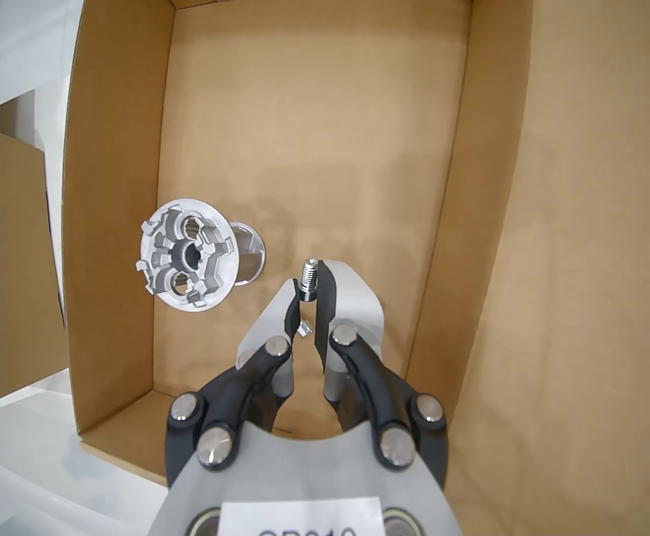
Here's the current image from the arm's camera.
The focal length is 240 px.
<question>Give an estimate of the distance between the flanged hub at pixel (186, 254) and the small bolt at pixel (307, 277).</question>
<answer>Approx. 6.5 cm</answer>
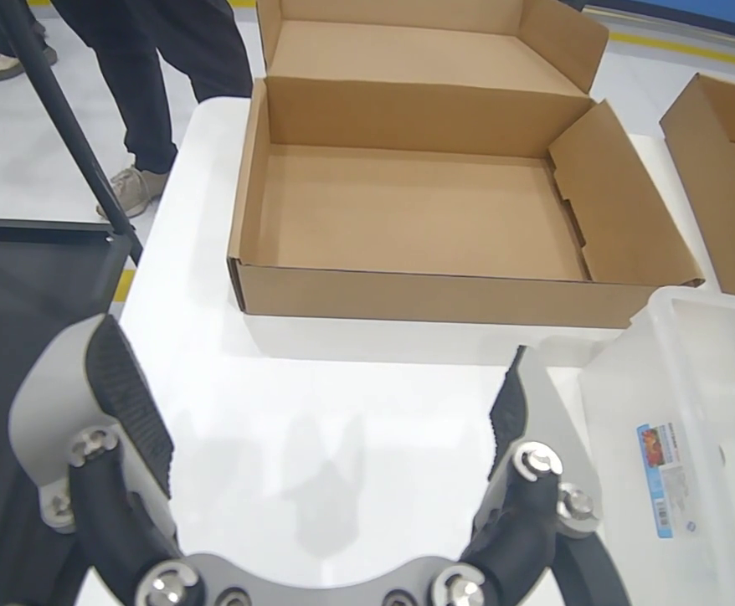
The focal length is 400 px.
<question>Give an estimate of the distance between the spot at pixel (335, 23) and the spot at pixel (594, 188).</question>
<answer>Approx. 34.1 cm</answer>
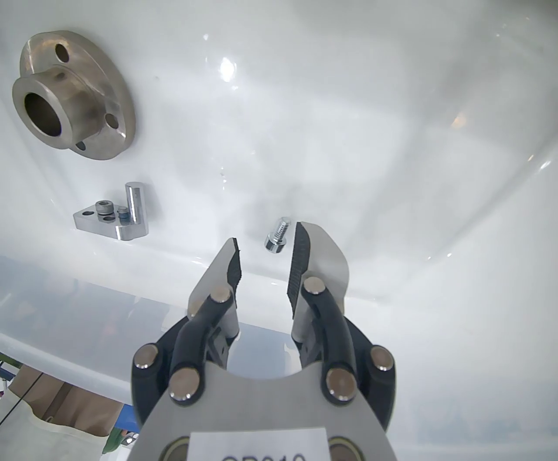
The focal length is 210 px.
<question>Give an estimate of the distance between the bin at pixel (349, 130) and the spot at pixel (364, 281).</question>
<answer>Approx. 12.0 cm</answer>
